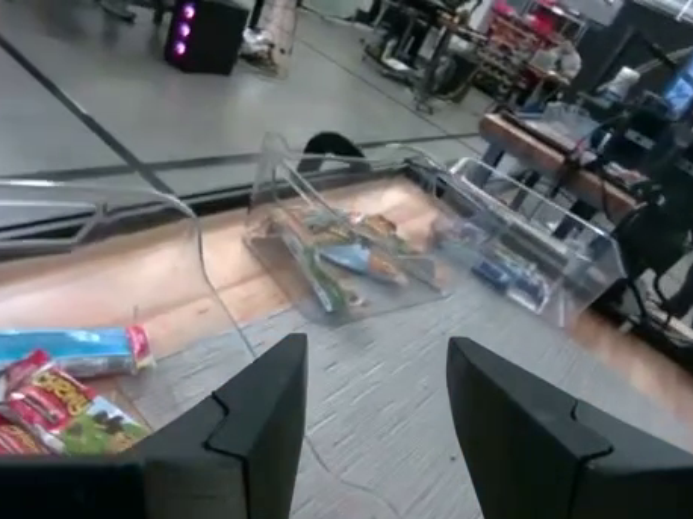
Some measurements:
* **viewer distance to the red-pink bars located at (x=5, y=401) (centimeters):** 26
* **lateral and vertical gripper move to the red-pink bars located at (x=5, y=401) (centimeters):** left 19 and down 9
